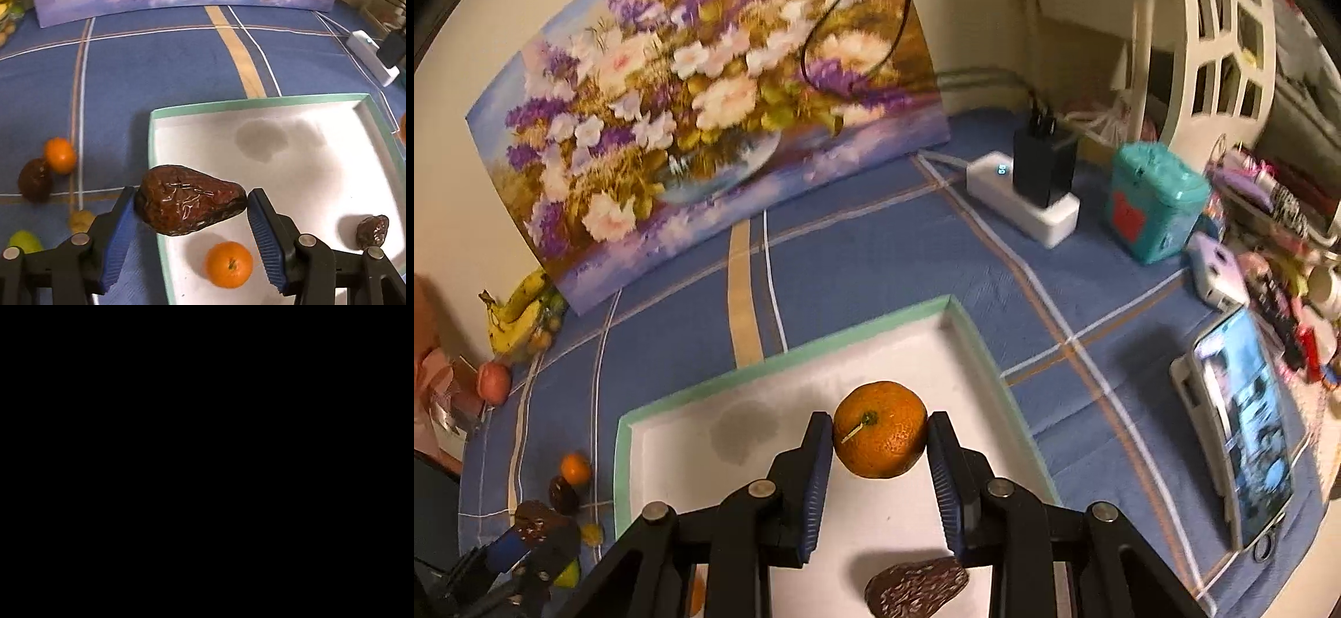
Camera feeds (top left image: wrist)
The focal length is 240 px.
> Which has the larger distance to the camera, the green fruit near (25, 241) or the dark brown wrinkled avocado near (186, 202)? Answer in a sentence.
From the camera's viewpoint, the farther of the green fruit near (25, 241) and the dark brown wrinkled avocado near (186, 202) is the green fruit.
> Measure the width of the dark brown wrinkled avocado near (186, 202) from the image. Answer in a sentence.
The true width of the dark brown wrinkled avocado near (186, 202) is 31 millimeters.
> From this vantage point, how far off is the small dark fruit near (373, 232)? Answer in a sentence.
The small dark fruit near (373, 232) lies at roughly 168 millimeters from the camera.
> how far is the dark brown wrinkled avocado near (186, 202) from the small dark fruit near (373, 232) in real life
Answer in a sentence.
The actual distance between the small dark fruit near (373, 232) and the dark brown wrinkled avocado near (186, 202) is close to 199 millimeters.
